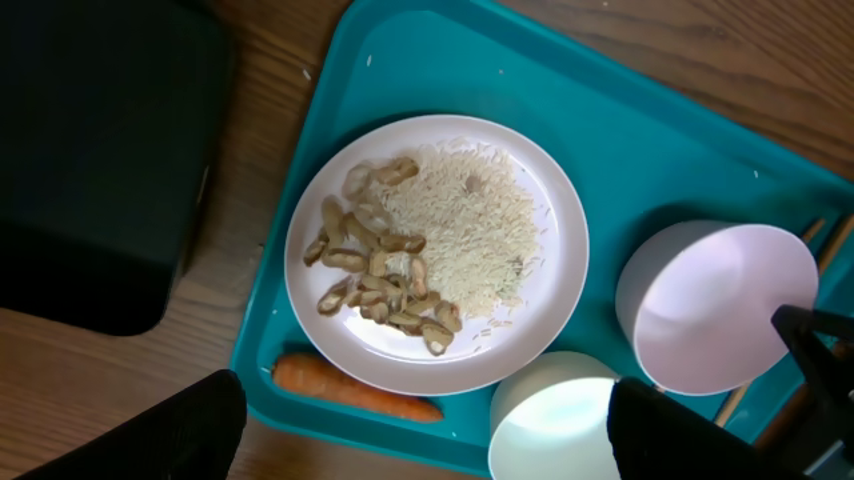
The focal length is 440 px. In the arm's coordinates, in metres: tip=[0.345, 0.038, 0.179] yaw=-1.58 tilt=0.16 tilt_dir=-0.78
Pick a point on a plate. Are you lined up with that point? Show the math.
Plate: at (383, 358)
Where the gripper would land: (394, 200)
Offset right in the image: about -0.010 m
Offset up in the image: about -0.111 m
Image right, in the arm's axes = (cos(yaw), sin(yaw)) = (cos(-1.58), sin(-1.58)) = (-0.009, -1.000)
Image up, in the arm's axes = (-sin(yaw), cos(yaw)) = (1.000, -0.009)
Move = offset right * image right + offset up * image up = -0.010 * (-0.009, -1.000) + (-0.111) * (1.000, -0.009) = (-0.111, 0.011) m
Goal = tip + move = (0.345, 0.038) + (-0.111, 0.011) = (0.234, 0.049) m
Length of the move = sqrt((-0.111)^2 + 0.011^2) = 0.112 m
Lined up (within 0.02 m)? 0.112 >= 0.02, so no
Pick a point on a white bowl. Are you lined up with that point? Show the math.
White bowl: at (713, 274)
Where the gripper would land: (394, 200)
Offset right in the image: about 0.223 m
Offset up in the image: about -0.058 m
Image right, in the arm's axes = (cos(yaw), sin(yaw)) = (cos(-1.58), sin(-1.58)) = (-0.009, -1.000)
Image up, in the arm's axes = (-sin(yaw), cos(yaw)) = (1.000, -0.009)
Move = offset right * image right + offset up * image up = 0.223 * (-0.009, -1.000) + (-0.058) * (1.000, -0.009) = (-0.060, -0.222) m
Goal = tip + move = (0.345, 0.038) + (-0.060, -0.222) = (0.285, -0.184) m
Length of the move = sqrt((-0.060)^2 + (-0.222)^2) = 0.230 m
Lined up (within 0.02 m)? 0.230 >= 0.02, so no
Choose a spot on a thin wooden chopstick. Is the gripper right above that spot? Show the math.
Thin wooden chopstick: at (727, 408)
Where the gripper would land: (394, 200)
Offset right in the image: about 0.271 m
Offset up in the image: about -0.183 m
Image right, in the arm's axes = (cos(yaw), sin(yaw)) = (cos(-1.58), sin(-1.58)) = (-0.009, -1.000)
Image up, in the arm's axes = (-sin(yaw), cos(yaw)) = (1.000, -0.009)
Move = offset right * image right + offset up * image up = 0.271 * (-0.009, -1.000) + (-0.183) * (1.000, -0.009) = (-0.185, -0.269) m
Goal = tip + move = (0.345, 0.038) + (-0.185, -0.269) = (0.160, -0.231) m
Length of the move = sqrt((-0.185)^2 + (-0.269)^2) = 0.326 m
Lined up (within 0.02 m)? 0.326 >= 0.02, so no
